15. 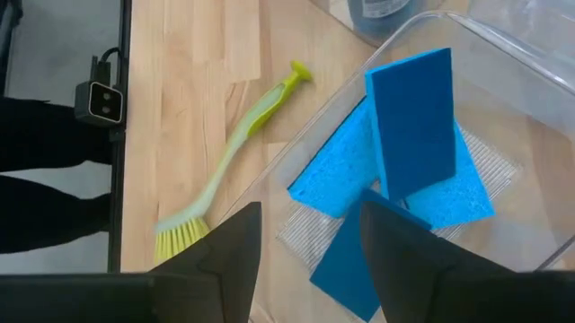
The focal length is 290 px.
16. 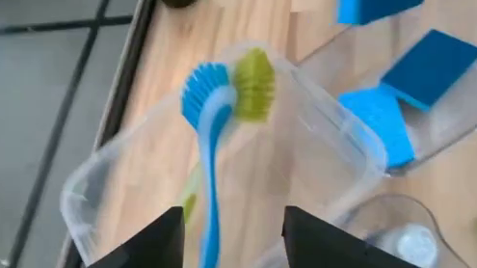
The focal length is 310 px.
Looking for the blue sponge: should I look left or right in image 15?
right
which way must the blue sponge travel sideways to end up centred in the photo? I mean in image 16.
left
